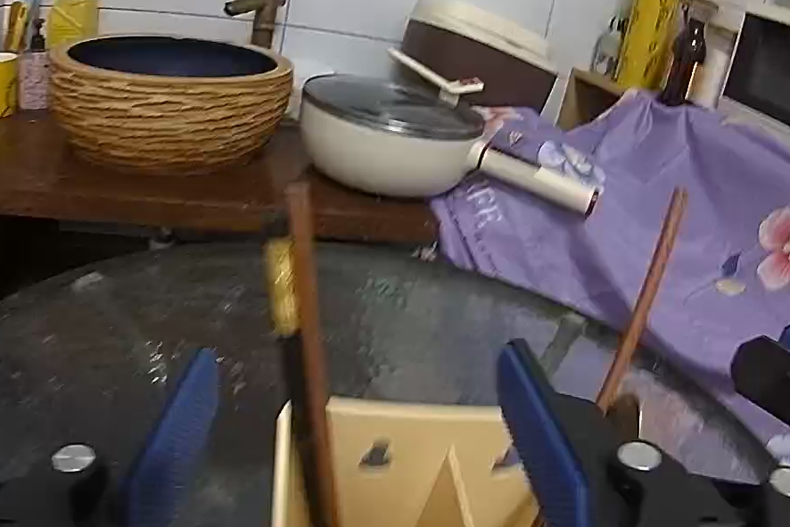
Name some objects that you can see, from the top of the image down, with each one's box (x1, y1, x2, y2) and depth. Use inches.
1. brown woven basin: [50, 35, 293, 173], 25.2 in
2. white frying pan: [300, 49, 597, 215], 28.3 in
3. brown wooden chopstick: [596, 186, 687, 412], 8.2 in

